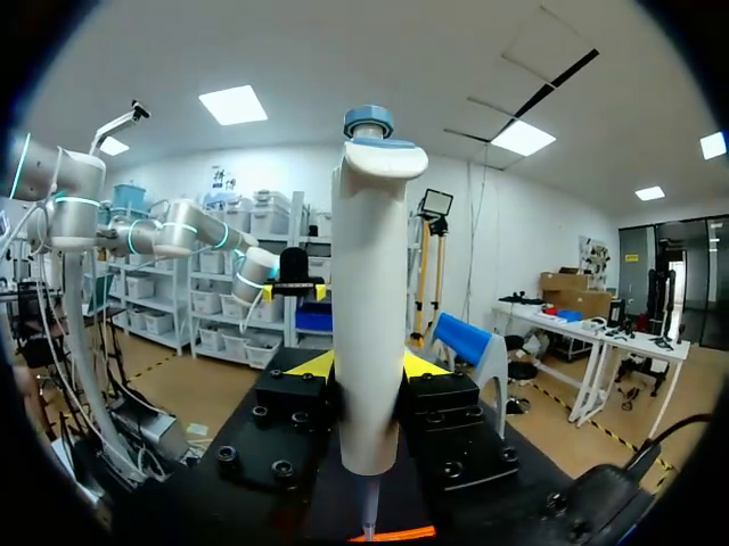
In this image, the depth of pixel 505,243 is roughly 2.88 meters.
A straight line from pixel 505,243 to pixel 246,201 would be 3.17 meters long.
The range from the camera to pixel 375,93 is 1.71 meters.
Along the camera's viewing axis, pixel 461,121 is 1.96 meters out.
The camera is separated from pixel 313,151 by 2.66 meters.
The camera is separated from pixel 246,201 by 2.12 meters.
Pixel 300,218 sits 2.12 meters from the camera.
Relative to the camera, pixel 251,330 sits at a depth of 2.31 meters.
